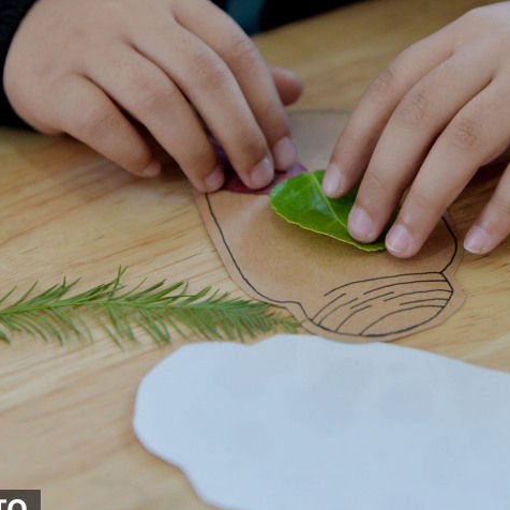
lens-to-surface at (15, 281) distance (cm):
31.9
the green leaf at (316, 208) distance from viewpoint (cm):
33.7
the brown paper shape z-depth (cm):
32.6
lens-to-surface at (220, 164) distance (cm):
35.9
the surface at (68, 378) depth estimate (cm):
28.8
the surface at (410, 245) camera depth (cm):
32.2
